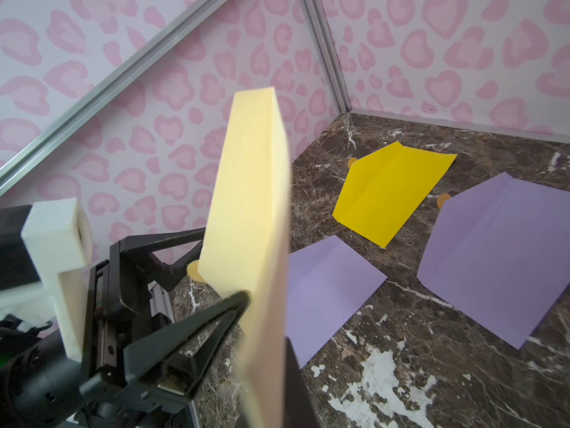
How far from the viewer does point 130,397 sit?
13.2 cm

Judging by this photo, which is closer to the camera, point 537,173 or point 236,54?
point 537,173

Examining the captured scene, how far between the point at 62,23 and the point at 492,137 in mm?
782

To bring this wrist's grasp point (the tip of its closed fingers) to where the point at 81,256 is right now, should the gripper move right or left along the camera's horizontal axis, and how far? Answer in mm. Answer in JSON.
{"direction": "left", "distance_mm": 100}

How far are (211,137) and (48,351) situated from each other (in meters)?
0.528

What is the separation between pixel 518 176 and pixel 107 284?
55.1cm

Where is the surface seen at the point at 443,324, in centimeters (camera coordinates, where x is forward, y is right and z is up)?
(32.6, 20.9, -13.6)

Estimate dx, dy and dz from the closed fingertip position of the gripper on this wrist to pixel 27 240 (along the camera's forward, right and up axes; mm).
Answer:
(6, -111, 40)

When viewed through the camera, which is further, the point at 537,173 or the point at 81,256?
the point at 537,173

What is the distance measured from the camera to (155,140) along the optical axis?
0.539 meters

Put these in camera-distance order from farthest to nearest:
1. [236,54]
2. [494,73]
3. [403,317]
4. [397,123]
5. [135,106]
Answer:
[397,123] → [236,54] → [135,106] → [494,73] → [403,317]

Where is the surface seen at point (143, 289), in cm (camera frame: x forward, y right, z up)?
(18.6, -11.4, -5.6)

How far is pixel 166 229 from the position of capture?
0.629 m

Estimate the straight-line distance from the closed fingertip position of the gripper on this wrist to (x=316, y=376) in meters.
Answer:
0.318

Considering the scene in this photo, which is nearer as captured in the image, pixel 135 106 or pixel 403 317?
pixel 403 317

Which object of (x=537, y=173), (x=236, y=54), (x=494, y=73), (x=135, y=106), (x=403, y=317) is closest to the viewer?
(x=403, y=317)

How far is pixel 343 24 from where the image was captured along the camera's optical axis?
0.575 m

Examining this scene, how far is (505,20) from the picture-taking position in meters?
0.374

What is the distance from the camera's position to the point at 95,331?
0.475ft

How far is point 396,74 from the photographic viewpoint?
1.848 feet

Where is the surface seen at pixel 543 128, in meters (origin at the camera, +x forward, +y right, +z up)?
(0.430, 0.442, 0.136)

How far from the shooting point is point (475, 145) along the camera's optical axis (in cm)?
45.9

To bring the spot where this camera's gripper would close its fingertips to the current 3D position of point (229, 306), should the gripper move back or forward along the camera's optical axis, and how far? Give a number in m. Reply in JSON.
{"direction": "forward", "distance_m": 0.037}

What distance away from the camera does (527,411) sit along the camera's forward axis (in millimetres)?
254

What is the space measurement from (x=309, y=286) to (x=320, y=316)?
0.057m

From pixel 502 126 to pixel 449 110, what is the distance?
0.097 meters

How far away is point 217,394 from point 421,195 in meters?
0.469
